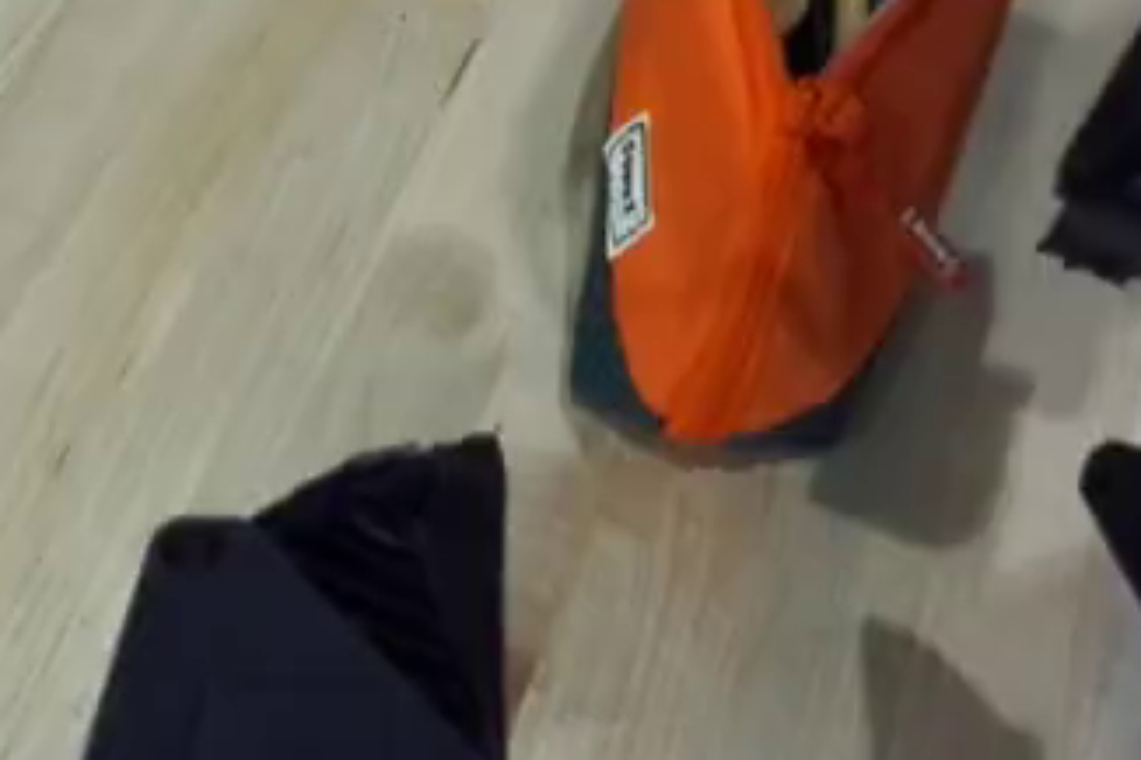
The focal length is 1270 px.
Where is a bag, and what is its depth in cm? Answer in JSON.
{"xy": [785, 145], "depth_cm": 29.2}
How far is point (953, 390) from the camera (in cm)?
36.9
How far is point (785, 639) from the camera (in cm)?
33.7
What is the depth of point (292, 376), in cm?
37.1
